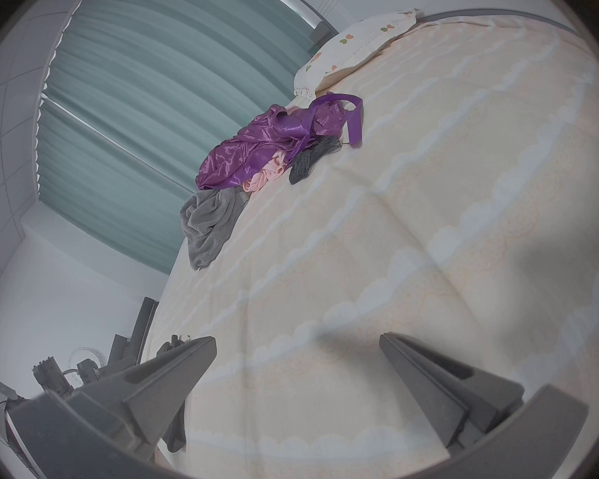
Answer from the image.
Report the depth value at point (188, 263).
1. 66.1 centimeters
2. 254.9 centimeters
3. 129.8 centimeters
1. 66.1 centimeters
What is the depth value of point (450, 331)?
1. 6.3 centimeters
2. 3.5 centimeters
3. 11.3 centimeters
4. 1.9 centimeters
1. 6.3 centimeters
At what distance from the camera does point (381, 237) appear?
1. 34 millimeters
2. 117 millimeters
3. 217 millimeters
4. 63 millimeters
2. 117 millimeters
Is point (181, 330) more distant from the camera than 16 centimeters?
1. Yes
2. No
1. Yes
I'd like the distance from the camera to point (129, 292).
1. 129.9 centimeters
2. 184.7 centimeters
2. 184.7 centimeters
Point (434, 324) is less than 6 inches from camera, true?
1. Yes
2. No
1. Yes
